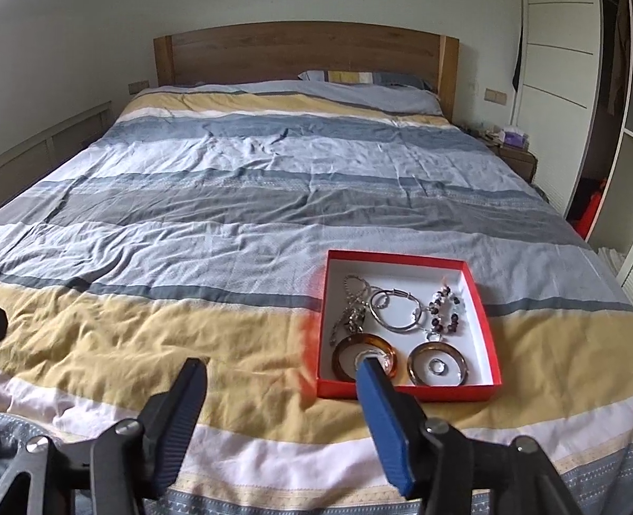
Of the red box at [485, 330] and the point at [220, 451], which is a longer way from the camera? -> the red box at [485, 330]
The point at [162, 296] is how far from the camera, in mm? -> 407 millimetres
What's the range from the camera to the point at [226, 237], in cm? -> 53.1 centimetres
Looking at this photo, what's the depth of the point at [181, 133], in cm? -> 110.3 centimetres
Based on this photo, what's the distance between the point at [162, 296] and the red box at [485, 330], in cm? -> 42.4 centimetres
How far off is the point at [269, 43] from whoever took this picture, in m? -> 1.594 metres
